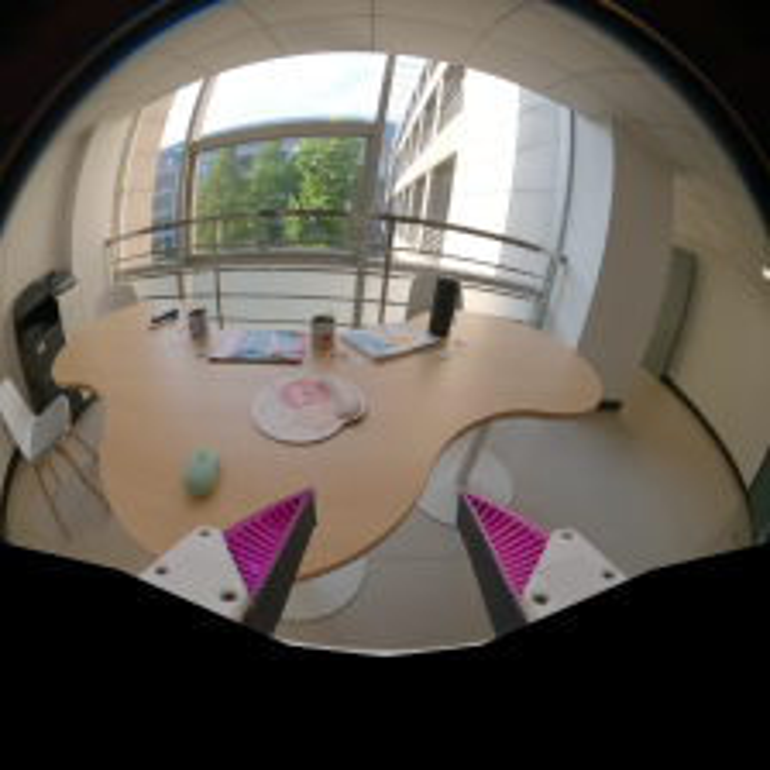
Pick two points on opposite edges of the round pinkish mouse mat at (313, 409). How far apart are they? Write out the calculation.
True size ≈ 24.6 cm
Edge pixels: (252, 409), (366, 409)
Size in the image = 366 - 252 = 114 px
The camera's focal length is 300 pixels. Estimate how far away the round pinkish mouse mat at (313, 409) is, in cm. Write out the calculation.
Depth = focal length * true size / size in the image = 300 * 24.6 / 114 = 64.7 cm
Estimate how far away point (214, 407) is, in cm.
58.9
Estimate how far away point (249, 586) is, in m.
0.07
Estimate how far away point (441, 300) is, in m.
1.00
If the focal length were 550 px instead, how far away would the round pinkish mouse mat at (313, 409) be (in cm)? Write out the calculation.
Depth = focal length * true size / size in the image = 550 * 24.6 / 114 = 118.7 cm
